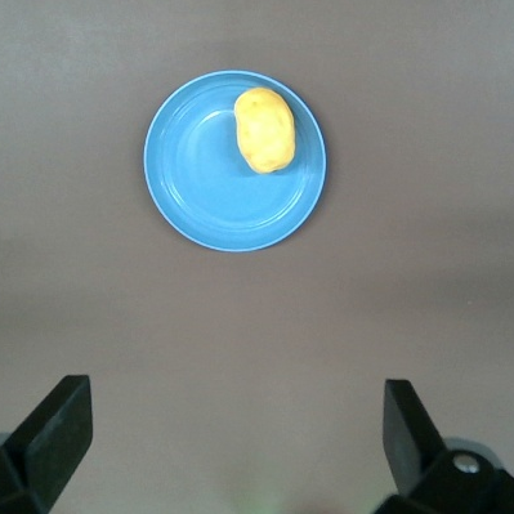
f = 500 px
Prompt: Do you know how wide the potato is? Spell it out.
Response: Six centimetres

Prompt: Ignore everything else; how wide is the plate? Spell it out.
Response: Twenty centimetres

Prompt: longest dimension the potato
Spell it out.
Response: Nine centimetres

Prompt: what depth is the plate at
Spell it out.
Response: Fifty-seven centimetres

